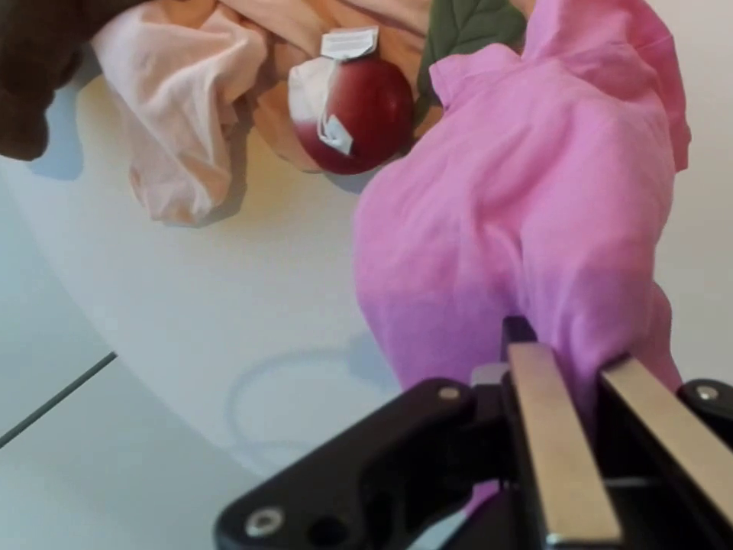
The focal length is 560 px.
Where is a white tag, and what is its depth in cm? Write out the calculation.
Pixel: (345, 44)
Edges: (322, 46), (377, 42)
Apparent span = sqrt((377 - 322)^2 + (46 - 42)^2) = 55 px
True span ≈ 3.5 cm
Distance from the camera = focal length * true span / apparent span = 560 * 3.5 / 55 = 35.6 cm
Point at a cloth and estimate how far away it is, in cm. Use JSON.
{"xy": [195, 54], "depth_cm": 34.4}
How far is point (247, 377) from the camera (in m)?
0.495
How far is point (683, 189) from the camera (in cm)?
40.2
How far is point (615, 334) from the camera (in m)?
0.126
